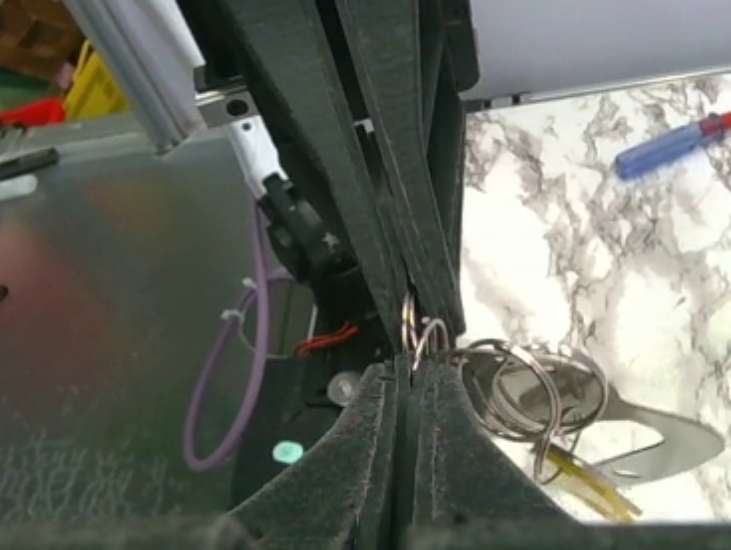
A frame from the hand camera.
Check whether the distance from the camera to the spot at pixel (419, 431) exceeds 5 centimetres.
Yes
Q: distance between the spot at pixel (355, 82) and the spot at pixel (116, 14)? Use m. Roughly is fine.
0.66
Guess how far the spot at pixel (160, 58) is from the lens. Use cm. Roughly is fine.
80
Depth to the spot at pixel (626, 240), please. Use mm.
600
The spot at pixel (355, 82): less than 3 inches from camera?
No
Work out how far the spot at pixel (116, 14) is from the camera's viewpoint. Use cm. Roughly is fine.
76
